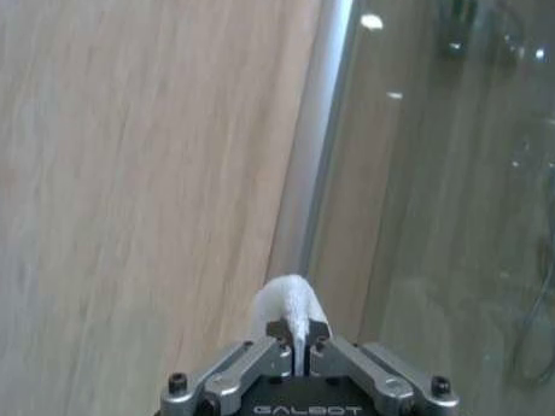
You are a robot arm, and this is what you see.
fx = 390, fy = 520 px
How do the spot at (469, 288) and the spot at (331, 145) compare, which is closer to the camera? The nearer one is the spot at (469, 288).
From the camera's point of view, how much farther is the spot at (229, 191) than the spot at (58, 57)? Just about 6.7 inches.
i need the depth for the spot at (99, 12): 10.4 inches.
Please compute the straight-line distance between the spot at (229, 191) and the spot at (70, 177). ~6.9 inches
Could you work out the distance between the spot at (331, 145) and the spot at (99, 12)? About 12.4 inches apart.
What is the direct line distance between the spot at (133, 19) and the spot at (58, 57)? Around 2.4 inches, point to point.
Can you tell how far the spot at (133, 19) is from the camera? Approximately 11.3 inches.
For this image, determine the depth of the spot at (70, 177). Depth: 10.6 inches.
